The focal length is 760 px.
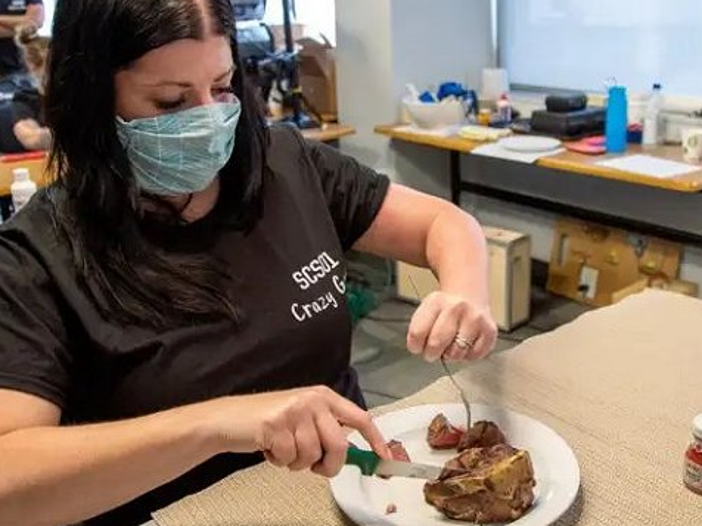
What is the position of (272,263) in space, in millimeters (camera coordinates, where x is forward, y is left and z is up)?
(1081, 110, 0)

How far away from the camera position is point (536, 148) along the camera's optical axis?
284 cm

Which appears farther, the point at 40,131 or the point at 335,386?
the point at 40,131

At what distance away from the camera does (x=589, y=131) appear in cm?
298

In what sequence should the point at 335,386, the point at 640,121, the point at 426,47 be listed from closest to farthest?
1. the point at 335,386
2. the point at 640,121
3. the point at 426,47

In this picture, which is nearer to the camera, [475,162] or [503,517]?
[503,517]

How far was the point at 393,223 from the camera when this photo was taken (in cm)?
130

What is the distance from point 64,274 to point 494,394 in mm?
584

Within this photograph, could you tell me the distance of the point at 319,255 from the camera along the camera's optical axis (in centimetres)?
114

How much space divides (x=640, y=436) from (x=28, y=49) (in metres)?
3.05

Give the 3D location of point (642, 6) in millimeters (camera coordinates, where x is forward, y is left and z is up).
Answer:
(3002, -1193, 1051)

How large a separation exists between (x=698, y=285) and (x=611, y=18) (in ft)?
3.87

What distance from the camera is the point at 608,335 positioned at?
47.0 inches

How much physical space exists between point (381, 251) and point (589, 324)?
0.38m

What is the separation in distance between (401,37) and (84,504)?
2.93 m

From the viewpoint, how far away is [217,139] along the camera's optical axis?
1.04 meters

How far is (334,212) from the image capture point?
1.28m

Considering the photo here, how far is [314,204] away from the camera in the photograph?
120cm

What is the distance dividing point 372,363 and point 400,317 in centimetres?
49

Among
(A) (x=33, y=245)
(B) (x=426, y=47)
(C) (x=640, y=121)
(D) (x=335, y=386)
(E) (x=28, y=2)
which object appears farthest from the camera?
(E) (x=28, y=2)

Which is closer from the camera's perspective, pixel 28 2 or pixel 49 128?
pixel 49 128

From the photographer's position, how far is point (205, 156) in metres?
1.04

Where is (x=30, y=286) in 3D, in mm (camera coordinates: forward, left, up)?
(929, 379, -28)
